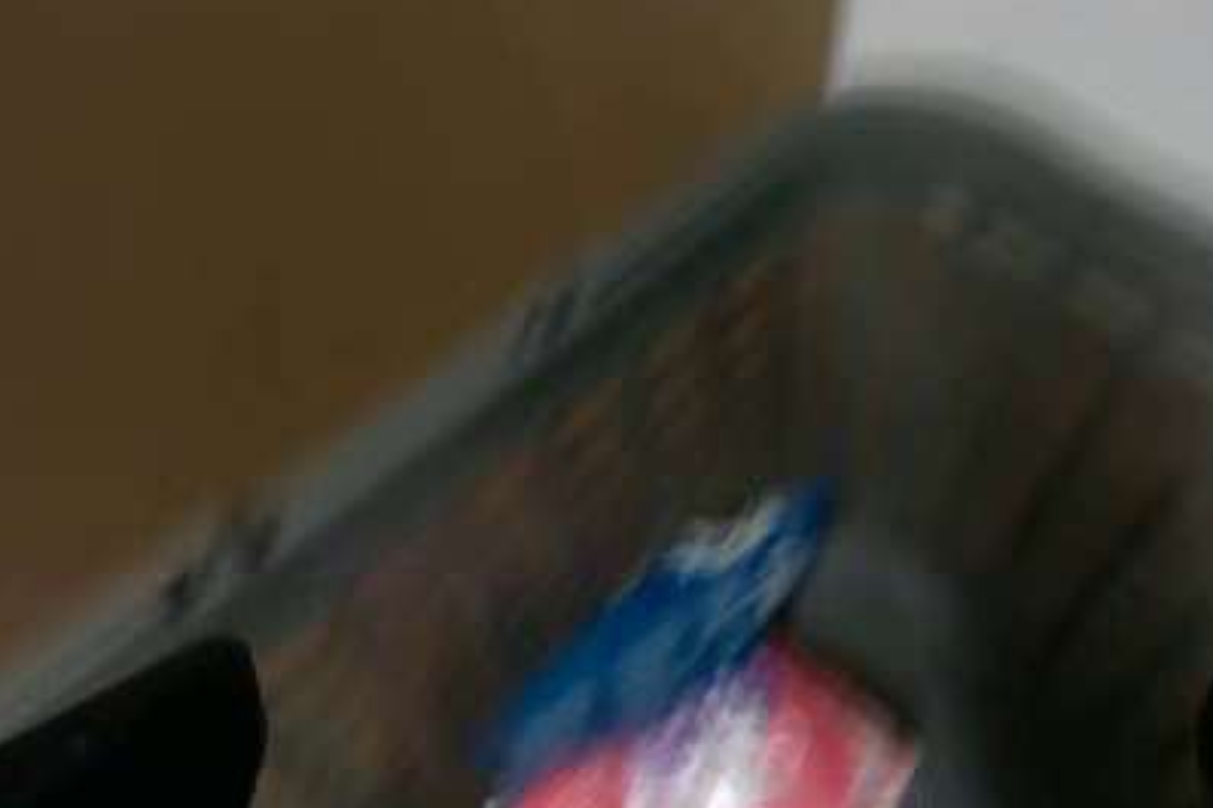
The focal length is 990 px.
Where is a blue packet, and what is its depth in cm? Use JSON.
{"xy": [681, 626], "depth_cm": 39.8}
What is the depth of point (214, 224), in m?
0.25
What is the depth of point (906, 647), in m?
0.48
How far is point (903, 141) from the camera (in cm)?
35.9
